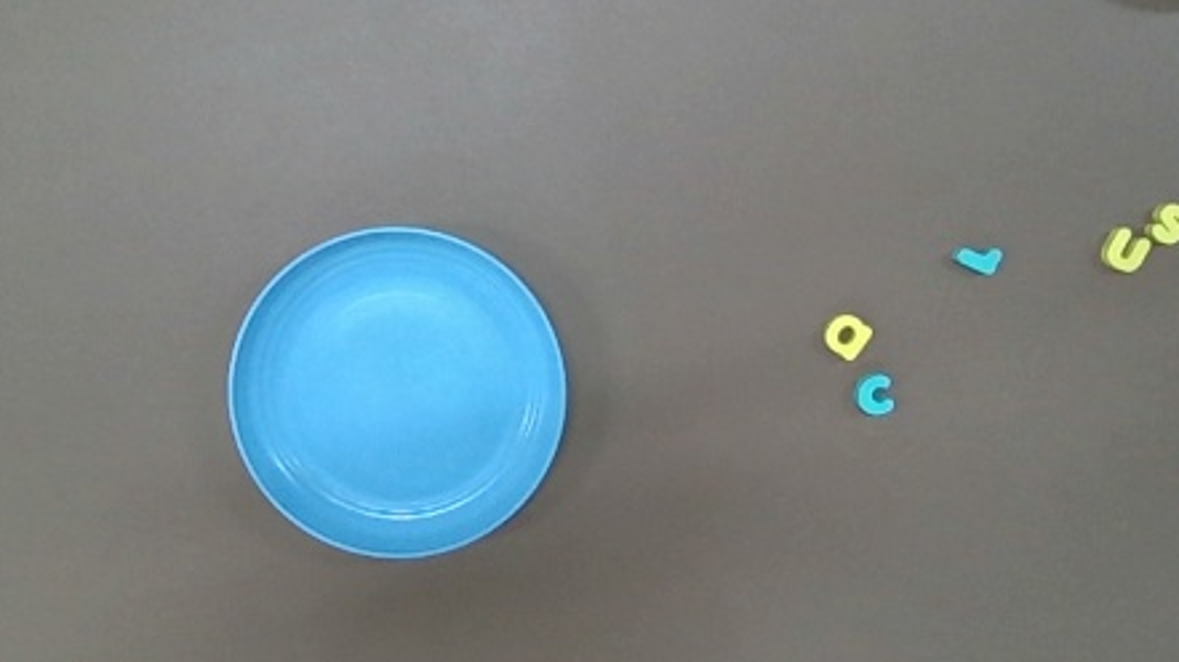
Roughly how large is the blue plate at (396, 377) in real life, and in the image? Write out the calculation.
Physical size ≈ 19.7 cm
Opposite edges: (230, 392), (564, 392)
Apparent size = 564 - 230 = 334 px
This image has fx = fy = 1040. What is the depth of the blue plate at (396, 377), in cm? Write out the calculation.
Depth = focal length · physical size / apparent size = 1040 · 19.7 / 334 = 61.3 cm
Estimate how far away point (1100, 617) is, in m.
0.66
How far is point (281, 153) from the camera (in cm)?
61.4
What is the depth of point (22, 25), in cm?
60.1
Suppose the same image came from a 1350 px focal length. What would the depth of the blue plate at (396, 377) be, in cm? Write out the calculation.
Depth = focal length · physical size / apparent size = 1350 · 19.7 / 334 = 79.6 cm
